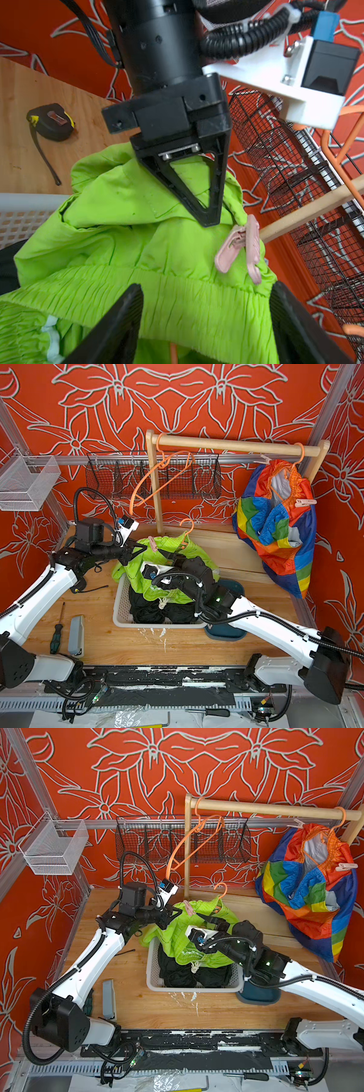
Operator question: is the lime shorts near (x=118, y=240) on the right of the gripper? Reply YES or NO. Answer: NO
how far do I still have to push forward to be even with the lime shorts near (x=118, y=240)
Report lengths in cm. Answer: About 9.4 centimeters.
